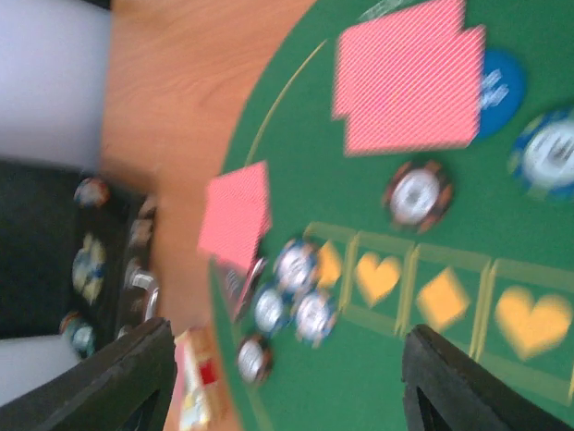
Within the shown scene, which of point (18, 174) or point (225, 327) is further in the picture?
point (18, 174)

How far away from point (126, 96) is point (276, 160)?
362 millimetres

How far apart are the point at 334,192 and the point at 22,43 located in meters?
0.590

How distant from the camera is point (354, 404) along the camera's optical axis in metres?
0.259

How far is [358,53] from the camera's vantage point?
0.259 meters

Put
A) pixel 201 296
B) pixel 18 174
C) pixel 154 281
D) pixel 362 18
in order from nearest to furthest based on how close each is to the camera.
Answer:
pixel 362 18
pixel 201 296
pixel 154 281
pixel 18 174

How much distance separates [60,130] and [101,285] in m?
0.280

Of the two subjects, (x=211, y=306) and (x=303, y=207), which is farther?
(x=211, y=306)

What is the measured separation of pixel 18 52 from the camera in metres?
0.559

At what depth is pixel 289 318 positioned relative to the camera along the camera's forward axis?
0.978 feet

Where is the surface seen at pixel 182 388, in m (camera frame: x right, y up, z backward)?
(-0.112, -0.186, -0.388)

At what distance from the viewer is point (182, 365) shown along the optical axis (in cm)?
38.9

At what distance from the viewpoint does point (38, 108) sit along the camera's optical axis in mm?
590

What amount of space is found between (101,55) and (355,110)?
1.894ft

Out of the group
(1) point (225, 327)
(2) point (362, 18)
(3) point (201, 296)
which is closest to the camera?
(2) point (362, 18)

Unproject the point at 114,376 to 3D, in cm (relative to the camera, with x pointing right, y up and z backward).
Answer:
(-3.1, -2.9, -6.4)

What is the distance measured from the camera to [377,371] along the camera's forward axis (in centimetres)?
24.6

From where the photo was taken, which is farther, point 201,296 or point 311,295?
point 201,296

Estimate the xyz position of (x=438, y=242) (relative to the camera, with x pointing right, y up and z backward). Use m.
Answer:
(0.092, -0.016, -0.219)

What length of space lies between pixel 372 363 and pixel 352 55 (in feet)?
0.718

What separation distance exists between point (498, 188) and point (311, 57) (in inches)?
6.94

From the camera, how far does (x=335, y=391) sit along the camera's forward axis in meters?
0.270

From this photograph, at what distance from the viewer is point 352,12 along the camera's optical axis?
264 mm
